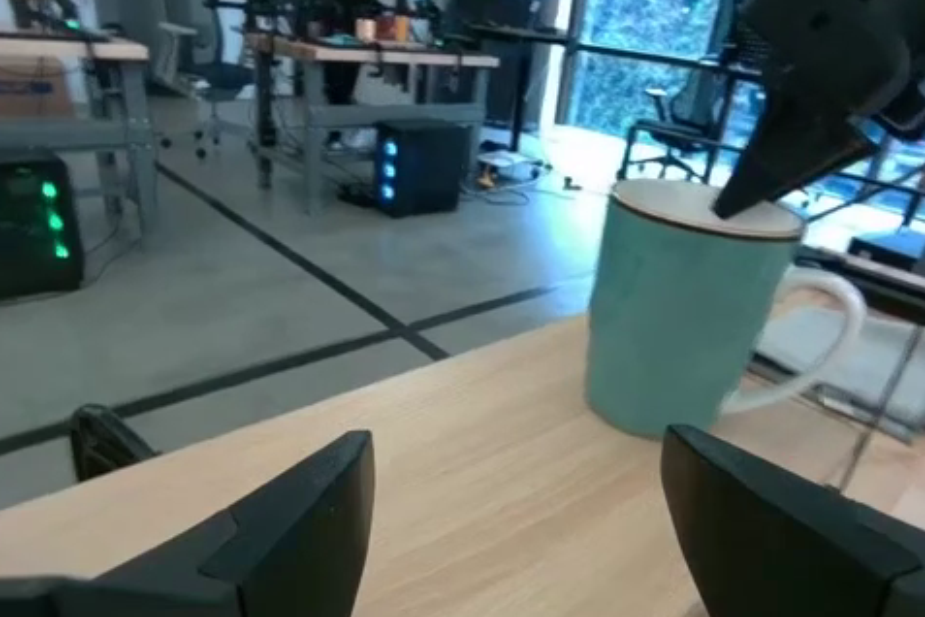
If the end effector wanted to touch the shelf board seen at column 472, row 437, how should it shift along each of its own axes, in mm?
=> 4 left, 101 down, 194 forward
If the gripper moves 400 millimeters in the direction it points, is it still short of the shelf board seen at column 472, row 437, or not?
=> No.
